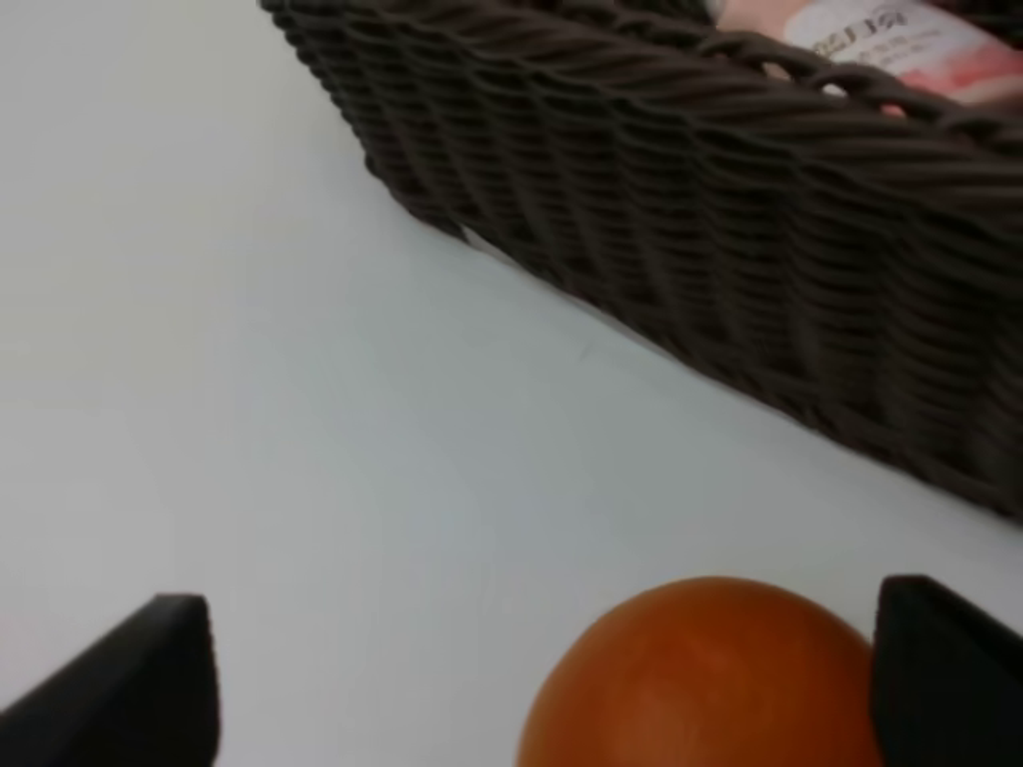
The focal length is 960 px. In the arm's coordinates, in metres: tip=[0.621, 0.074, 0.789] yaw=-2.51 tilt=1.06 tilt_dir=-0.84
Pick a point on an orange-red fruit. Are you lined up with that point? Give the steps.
Orange-red fruit: at (705, 679)
Going straight down, the gripper lands at: (578, 719)
Offset right in the image: about 0.019 m
Offset up in the image: about 0.002 m
Image right, in the arm's axes = (cos(yaw), sin(yaw)) = (cos(-2.51), sin(-2.51)) = (-0.807, -0.590)
Image up, in the arm's axes = (-sin(yaw), cos(yaw)) = (0.590, -0.807)
Move = offset right * image right + offset up * image up = 0.019 * (-0.807, -0.590) + 0.002 * (0.590, -0.807) = (-0.014, -0.013) m
Goal = tip + move = (0.621, 0.074) + (-0.014, -0.013) = (0.607, 0.061) m
Length of the move = sqrt((-0.014)^2 + (-0.013)^2) = 0.019 m
Lined up (within 0.02 m)? 0.019 < 0.02, so yes
